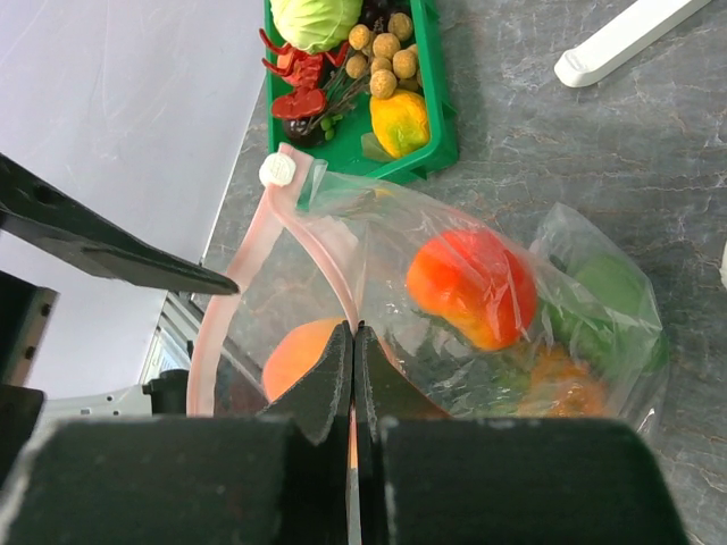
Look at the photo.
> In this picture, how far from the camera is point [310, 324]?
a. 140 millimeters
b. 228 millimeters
b
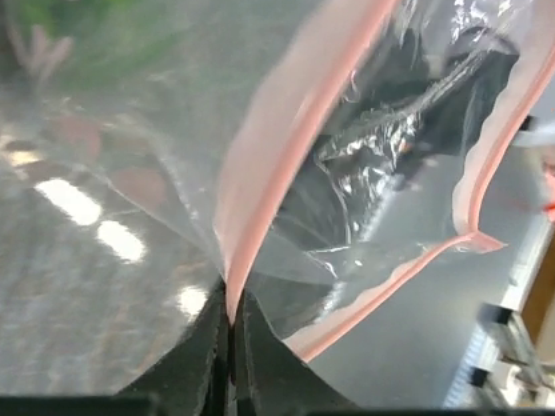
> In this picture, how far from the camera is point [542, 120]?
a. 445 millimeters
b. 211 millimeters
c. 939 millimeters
a
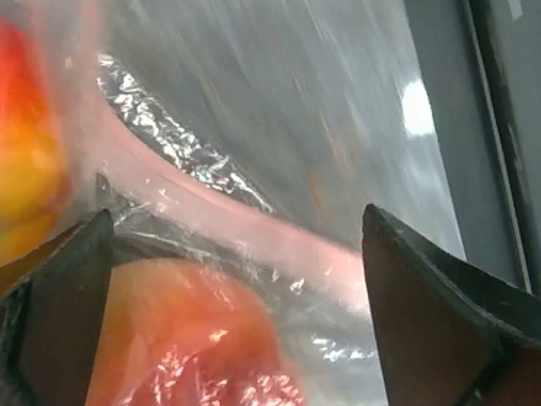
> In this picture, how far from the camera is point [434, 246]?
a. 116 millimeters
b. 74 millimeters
a
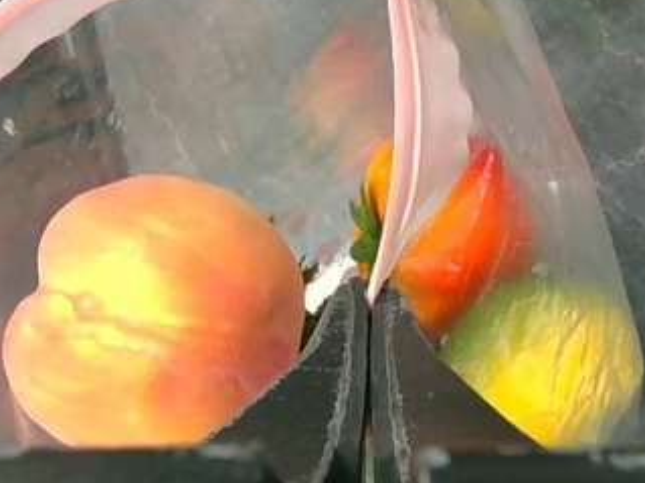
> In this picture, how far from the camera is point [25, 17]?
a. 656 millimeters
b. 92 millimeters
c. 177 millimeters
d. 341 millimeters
c
